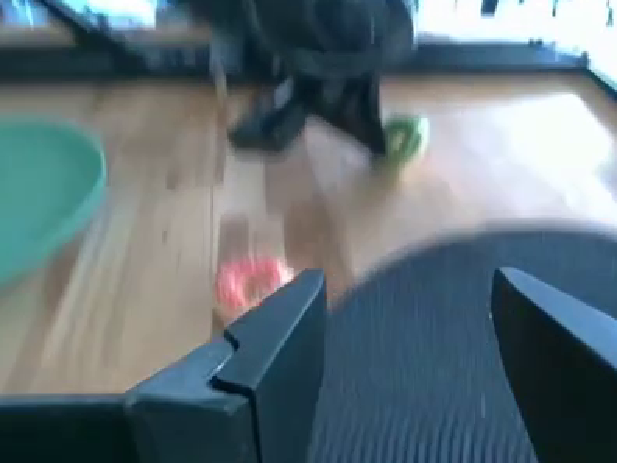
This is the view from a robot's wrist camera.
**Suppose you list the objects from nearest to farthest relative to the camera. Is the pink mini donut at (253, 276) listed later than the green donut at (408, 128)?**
no

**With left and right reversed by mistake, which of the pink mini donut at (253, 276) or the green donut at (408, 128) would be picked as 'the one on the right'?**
the pink mini donut

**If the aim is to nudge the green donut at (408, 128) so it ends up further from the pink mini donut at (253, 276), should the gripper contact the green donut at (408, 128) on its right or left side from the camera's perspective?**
left

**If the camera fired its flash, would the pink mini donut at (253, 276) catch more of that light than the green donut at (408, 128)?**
yes

